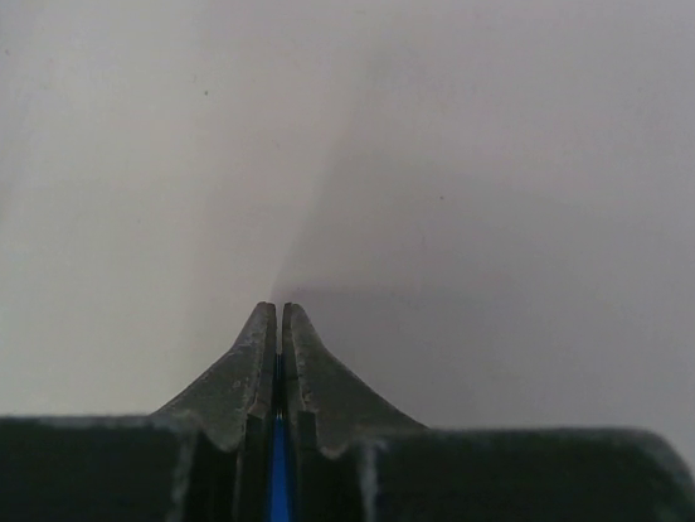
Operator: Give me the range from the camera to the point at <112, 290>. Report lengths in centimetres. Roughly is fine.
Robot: Depth: 15 centimetres.
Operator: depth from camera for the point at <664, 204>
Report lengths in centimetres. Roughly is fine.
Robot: Its depth is about 16 centimetres.
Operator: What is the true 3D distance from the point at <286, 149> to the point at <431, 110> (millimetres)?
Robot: Looks like 46 millimetres.
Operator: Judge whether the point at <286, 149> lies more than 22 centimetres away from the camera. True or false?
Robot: False
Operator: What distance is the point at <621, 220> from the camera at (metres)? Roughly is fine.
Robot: About 0.16 metres from the camera.
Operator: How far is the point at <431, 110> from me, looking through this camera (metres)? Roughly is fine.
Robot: Close to 0.17 metres.
